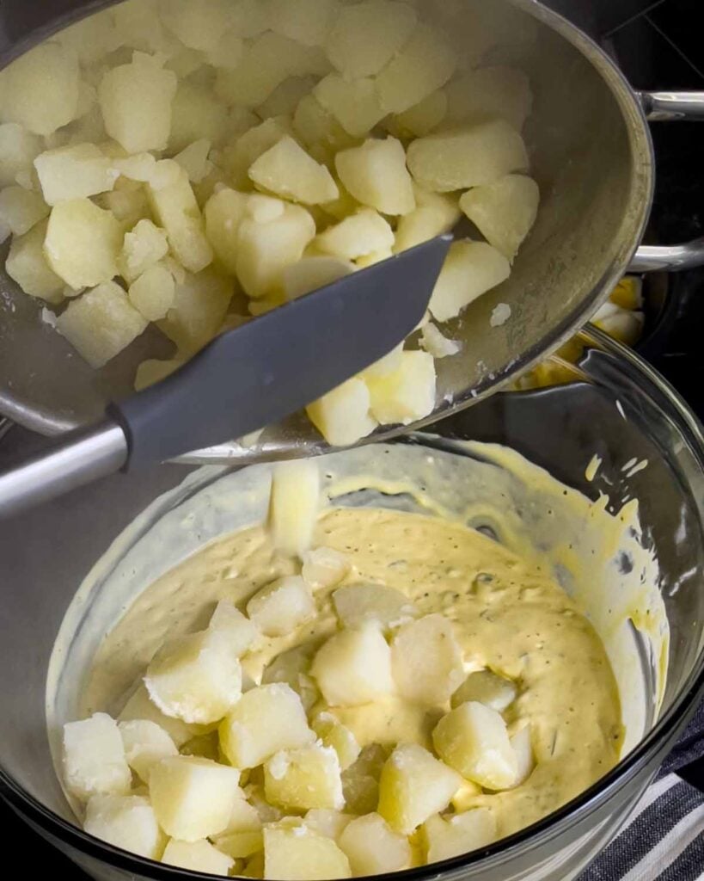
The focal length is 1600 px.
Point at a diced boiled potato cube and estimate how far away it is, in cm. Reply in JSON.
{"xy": [468, 157], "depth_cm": 45.8}
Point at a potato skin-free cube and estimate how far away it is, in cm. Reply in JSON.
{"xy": [264, 725], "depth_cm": 54.7}
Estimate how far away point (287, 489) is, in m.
0.609
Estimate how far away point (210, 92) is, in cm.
46.9
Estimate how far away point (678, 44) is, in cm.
55.3
